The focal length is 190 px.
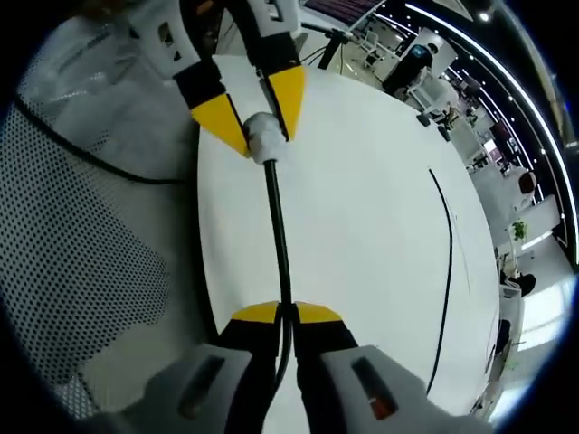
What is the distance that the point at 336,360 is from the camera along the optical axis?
51 mm

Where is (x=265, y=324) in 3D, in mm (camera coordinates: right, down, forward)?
(-11, 47, 77)

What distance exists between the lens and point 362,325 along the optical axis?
7.84 inches

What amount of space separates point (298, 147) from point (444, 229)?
1.261 feet

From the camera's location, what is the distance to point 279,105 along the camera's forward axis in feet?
0.308

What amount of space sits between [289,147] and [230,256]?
169mm

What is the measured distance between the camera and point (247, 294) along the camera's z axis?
174 millimetres

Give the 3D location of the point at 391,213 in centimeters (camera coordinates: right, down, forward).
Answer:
(16.6, -0.9, 28.4)

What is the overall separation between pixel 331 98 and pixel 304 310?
429 mm

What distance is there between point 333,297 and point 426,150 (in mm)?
559

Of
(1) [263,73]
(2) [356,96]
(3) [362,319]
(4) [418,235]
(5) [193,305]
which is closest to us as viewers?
(1) [263,73]

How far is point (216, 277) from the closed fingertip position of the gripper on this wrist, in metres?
0.087

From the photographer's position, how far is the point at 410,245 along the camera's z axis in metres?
0.276

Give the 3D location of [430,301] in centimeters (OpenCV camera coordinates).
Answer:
(25.1, 14.7, 25.2)

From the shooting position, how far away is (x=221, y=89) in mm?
76

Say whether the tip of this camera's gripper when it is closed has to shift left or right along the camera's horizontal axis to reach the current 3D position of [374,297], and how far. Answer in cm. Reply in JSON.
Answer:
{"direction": "right", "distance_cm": 10.7}

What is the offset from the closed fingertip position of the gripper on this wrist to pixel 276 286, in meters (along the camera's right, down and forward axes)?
(-0.018, 0.006, 0.061)

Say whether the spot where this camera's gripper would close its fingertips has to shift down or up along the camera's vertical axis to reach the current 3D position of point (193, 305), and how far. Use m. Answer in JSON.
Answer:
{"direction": "down", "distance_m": 0.021}

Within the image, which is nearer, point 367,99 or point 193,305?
point 193,305

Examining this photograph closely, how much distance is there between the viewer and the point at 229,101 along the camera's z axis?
0.265ft

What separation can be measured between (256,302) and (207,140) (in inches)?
8.06

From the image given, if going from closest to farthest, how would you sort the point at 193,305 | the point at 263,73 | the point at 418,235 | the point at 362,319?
the point at 263,73 → the point at 193,305 → the point at 362,319 → the point at 418,235

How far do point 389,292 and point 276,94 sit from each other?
265mm

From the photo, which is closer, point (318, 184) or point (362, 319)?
point (362, 319)

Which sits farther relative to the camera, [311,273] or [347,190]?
[347,190]

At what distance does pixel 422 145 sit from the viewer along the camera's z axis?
470mm

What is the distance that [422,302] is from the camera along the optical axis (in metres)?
0.245
